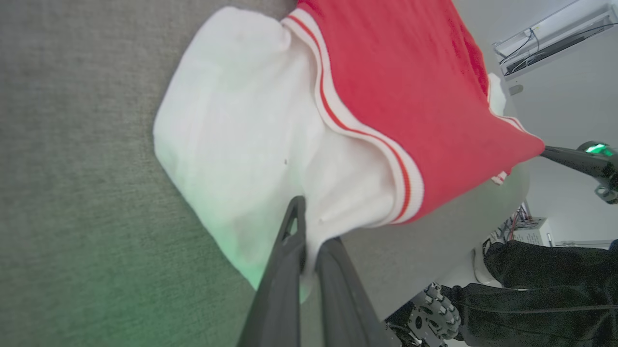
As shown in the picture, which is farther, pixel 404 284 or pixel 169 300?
pixel 404 284

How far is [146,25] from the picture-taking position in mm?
122

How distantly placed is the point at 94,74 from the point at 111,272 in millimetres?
90

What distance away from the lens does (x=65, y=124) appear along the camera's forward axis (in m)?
0.098

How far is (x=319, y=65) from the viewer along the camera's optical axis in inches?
6.35

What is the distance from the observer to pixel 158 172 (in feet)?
0.370

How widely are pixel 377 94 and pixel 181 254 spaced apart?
16.4 cm

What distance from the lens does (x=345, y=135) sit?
148mm

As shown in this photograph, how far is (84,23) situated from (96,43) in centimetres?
1.1

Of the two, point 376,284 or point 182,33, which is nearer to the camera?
point 182,33

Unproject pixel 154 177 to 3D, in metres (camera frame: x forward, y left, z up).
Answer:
(0.112, 0.072, -0.005)

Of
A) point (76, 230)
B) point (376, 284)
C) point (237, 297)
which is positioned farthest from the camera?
point (376, 284)

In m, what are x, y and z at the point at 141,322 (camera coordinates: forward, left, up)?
(0.101, 0.073, -0.068)

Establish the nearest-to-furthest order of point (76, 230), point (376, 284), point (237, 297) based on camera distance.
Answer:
1. point (76, 230)
2. point (237, 297)
3. point (376, 284)

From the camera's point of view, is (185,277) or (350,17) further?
(350,17)

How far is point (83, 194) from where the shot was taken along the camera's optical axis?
3.82 inches

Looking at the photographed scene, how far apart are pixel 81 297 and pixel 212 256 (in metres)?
0.053

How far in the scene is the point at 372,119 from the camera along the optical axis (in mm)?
172

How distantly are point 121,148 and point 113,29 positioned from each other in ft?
0.204

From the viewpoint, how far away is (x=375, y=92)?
18.1cm

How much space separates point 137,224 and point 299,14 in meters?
0.159

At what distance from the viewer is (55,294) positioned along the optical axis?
0.087 m

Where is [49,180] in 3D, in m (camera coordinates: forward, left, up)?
(0.092, 0.105, -0.005)
